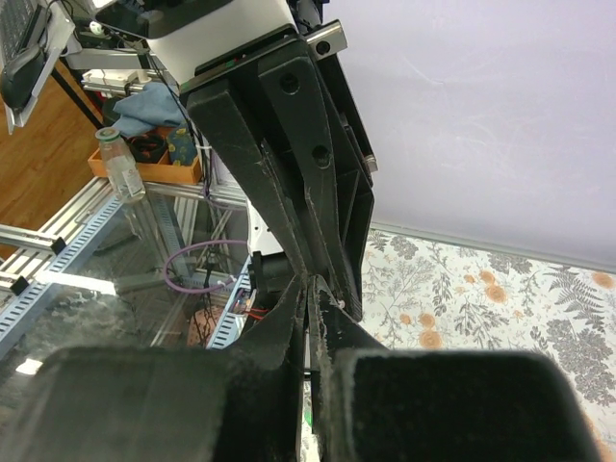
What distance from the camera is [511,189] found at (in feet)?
2.514

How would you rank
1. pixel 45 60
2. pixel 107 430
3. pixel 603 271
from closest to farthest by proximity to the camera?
1. pixel 107 430
2. pixel 45 60
3. pixel 603 271

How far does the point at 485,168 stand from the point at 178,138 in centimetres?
71.7

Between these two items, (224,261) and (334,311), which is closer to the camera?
(334,311)

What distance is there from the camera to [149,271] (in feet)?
2.434

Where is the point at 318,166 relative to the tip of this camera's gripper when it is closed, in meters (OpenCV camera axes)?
(0.004, -0.049, 0.015)

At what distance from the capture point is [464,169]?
2.500 feet

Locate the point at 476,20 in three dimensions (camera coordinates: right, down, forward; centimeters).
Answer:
(25.8, -33.5, 58.0)

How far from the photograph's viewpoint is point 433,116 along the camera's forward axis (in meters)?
0.703

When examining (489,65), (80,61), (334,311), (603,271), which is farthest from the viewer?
(603,271)

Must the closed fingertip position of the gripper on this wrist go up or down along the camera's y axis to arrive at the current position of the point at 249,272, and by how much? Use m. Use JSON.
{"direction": "down", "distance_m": 0.039}

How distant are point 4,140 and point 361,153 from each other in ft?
7.148

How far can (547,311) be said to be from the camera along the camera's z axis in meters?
0.698

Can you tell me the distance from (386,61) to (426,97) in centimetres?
9.9

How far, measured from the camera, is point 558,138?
67.4 centimetres

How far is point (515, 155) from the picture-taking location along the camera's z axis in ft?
2.350

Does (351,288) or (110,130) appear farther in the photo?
(110,130)

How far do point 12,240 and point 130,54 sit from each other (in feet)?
1.461

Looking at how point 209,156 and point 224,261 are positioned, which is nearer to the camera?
point 224,261

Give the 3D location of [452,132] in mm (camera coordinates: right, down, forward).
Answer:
(269, -196, 713)

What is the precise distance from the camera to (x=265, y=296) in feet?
2.022

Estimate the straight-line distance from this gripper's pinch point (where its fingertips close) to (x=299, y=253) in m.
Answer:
0.029

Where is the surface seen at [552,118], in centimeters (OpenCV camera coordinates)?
(42.4, -20.5, 65.4)

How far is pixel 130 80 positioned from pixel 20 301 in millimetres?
851

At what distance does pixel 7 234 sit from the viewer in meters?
0.761

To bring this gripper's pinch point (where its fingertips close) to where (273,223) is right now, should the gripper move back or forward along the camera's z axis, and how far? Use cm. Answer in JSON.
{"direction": "forward", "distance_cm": 2.7}

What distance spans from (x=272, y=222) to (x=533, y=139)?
2.253ft
